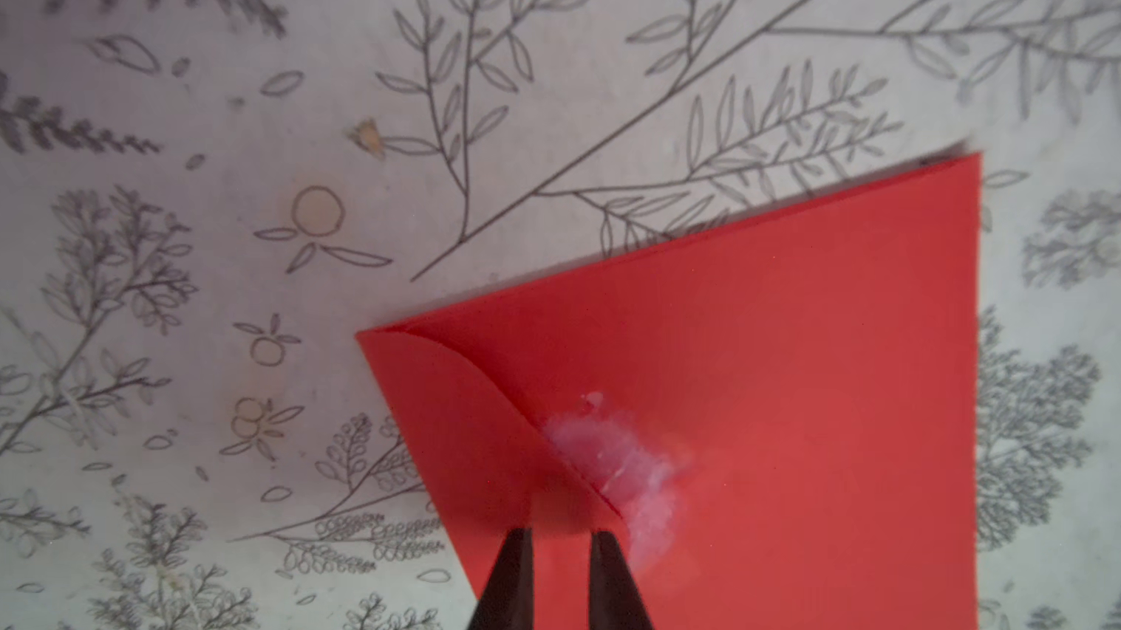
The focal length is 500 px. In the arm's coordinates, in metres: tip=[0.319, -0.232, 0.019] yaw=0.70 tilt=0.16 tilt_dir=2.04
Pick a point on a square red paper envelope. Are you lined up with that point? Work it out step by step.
Square red paper envelope: at (726, 384)
Going straight down, the gripper lands at: (573, 530)
Error right in the picture ≈ 0.028 m
Error up in the picture ≈ 0.030 m
Picture right, in the arm's axes = (cos(yaw), sin(yaw)) = (cos(0.70), sin(0.70)) = (0.765, 0.644)
Picture up, in the arm's axes = (-sin(yaw), cos(yaw)) = (-0.644, 0.765)
Move = error right * picture right + error up * picture up = 0.028 * (0.765, 0.644) + 0.030 * (-0.644, 0.765) = (0.002, 0.041) m
New position = tip + move = (0.319, -0.232) + (0.002, 0.041) = (0.321, -0.191) m
Length of the move = sqrt(0.002^2 + 0.041^2) = 0.041 m
Lined up (within 0.02 m)? 0.041 >= 0.02, so no
